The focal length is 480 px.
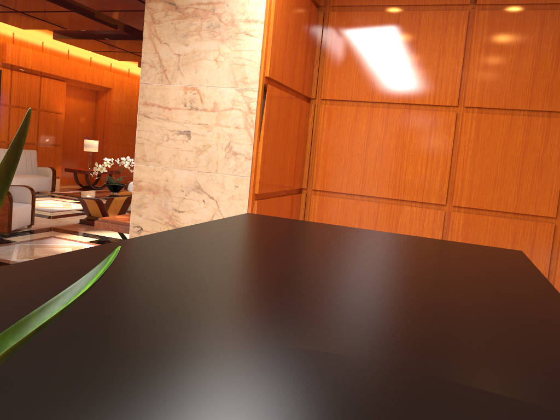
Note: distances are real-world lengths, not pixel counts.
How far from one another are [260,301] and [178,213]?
2.83 m

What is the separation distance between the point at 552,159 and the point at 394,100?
128 centimetres

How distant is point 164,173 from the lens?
3.52 metres

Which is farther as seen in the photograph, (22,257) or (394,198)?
(22,257)

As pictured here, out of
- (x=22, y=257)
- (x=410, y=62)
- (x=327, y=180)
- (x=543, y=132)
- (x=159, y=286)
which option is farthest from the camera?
(x=22, y=257)

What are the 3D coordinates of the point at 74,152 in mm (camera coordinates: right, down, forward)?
(-5534, -1018, 13058)

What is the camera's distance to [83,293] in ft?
0.84

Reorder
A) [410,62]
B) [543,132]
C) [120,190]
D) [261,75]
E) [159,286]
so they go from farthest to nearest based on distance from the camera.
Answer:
[120,190]
[410,62]
[543,132]
[261,75]
[159,286]

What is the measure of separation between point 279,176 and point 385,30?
1.55m

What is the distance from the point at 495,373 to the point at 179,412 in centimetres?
37

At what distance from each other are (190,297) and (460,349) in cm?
39

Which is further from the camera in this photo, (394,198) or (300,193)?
(300,193)

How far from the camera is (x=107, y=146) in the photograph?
1355cm

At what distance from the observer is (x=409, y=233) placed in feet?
13.3

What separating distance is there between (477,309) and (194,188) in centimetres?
279

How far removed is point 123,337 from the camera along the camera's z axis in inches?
22.6

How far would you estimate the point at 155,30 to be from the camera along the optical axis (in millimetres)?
3497

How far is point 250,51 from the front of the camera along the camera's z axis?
3263mm

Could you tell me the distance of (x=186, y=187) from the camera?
3465 millimetres

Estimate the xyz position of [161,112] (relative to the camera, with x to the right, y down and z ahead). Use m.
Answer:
(-0.86, -0.56, 3.51)

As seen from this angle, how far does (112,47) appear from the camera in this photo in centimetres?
1025

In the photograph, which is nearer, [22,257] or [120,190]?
[22,257]

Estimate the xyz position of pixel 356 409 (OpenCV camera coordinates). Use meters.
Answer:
(0.07, 0.21, 0.46)
